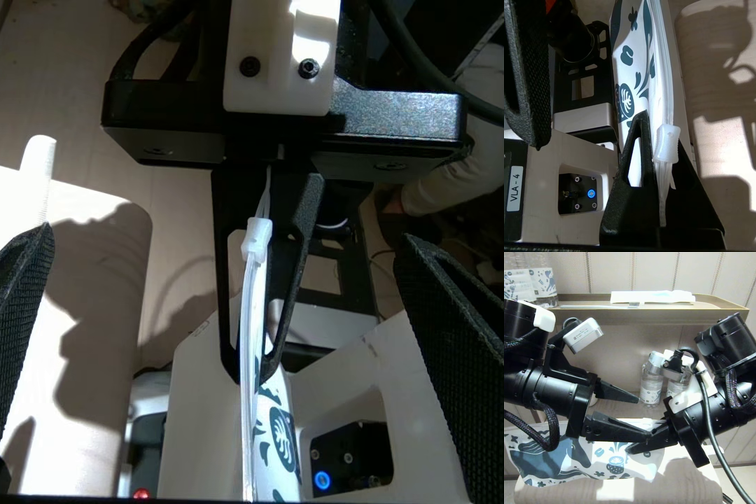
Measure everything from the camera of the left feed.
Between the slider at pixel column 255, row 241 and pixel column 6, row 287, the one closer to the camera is pixel column 6, row 287.
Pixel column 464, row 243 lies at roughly 1804 mm from the camera.
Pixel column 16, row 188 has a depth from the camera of 359 mm.
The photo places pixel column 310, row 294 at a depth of 556 mm.
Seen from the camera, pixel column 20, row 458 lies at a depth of 264 mm.
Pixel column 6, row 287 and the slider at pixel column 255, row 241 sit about 67 mm from each other.
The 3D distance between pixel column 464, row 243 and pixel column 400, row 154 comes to 1810 mm.
